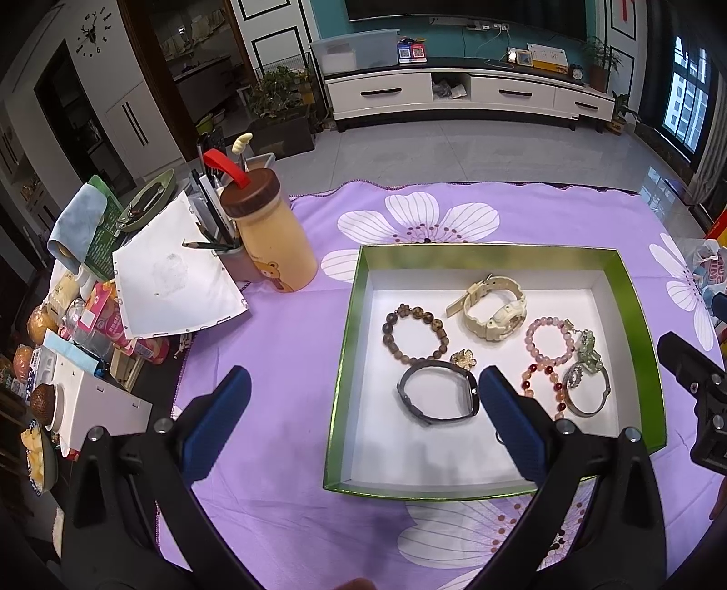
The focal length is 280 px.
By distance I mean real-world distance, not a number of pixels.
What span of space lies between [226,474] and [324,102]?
1897 mm

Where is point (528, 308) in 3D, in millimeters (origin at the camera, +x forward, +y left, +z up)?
(262, -177, -23)

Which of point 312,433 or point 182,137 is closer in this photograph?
point 312,433

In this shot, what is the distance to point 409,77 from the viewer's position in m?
1.23

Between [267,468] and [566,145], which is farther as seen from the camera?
[566,145]

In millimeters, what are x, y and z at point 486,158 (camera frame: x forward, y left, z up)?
(1200, -621, 651)

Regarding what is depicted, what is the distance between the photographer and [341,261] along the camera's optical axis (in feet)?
1.14

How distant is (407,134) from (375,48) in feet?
1.85

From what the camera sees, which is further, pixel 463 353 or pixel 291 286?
pixel 291 286

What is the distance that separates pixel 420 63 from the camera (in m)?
1.20

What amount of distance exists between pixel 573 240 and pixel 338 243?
0.33m

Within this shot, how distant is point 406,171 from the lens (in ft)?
3.98

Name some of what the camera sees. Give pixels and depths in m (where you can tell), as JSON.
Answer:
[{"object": "black band", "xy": [436, 399]}, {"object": "cream watch", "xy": [495, 308]}, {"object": "silver bangle", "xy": [586, 395]}, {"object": "brown lid", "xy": [251, 194], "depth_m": 0.228}, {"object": "pink bead bracelet", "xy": [550, 342]}, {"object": "brown bead bracelet", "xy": [415, 333]}]

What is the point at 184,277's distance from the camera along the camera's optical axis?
0.961ft

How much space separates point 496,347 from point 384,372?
114mm

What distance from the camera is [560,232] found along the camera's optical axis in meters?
0.32

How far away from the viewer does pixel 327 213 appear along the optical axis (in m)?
0.40

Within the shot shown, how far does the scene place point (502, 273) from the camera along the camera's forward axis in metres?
0.26
